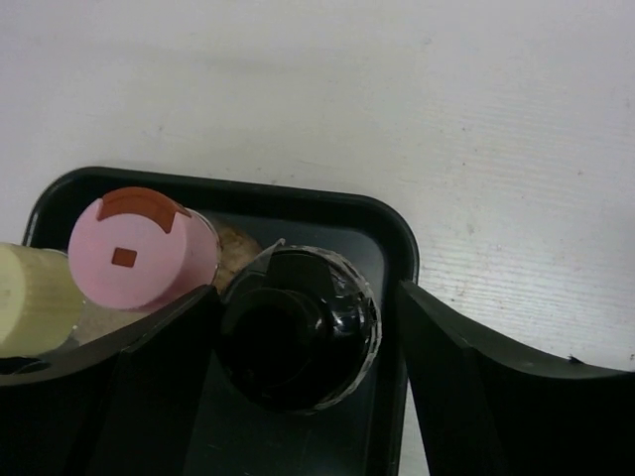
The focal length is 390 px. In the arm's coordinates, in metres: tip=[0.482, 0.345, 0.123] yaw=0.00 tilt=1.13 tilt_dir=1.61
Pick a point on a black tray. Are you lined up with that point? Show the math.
Black tray: at (351, 438)
Where the gripper would land, going straight down: (306, 292)
Offset right in the image: about 0.013 m
Offset up in the image: about -0.073 m
Image right, in the arm's axes = (cos(yaw), sin(yaw)) = (cos(0.00), sin(0.00)) = (1.000, 0.000)
Image up, in the arm's axes = (-sin(yaw), cos(yaw)) = (0.000, 1.000)
Move = offset right * image right + offset up * image up = 0.013 * (1.000, 0.000) + (-0.073) * (0.000, 1.000) = (0.013, -0.073) m
Goal = tip + move = (0.482, 0.345) + (0.013, -0.073) = (0.495, 0.272) m
Distance to move = sqrt(0.013^2 + (-0.073)^2) = 0.074 m
Lined up (within 0.02 m)? 0.074 >= 0.02, so no
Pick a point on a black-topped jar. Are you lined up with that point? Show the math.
Black-topped jar: at (299, 342)
Where the gripper would land, going straight down: (306, 292)
Offset right in the image: about 0.002 m
Offset up in the image: about -0.019 m
Image right, in the arm's axes = (cos(yaw), sin(yaw)) = (cos(0.00), sin(0.00)) = (1.000, 0.000)
Image up, in the arm's axes = (-sin(yaw), cos(yaw)) = (0.000, 1.000)
Move = offset right * image right + offset up * image up = 0.002 * (1.000, 0.000) + (-0.019) * (0.000, 1.000) = (0.002, -0.019) m
Goal = tip + move = (0.482, 0.345) + (0.002, -0.019) = (0.484, 0.326) m
Distance to move = sqrt(0.002^2 + (-0.019)^2) = 0.019 m
Lined up (within 0.02 m)? 0.019 < 0.02, so yes
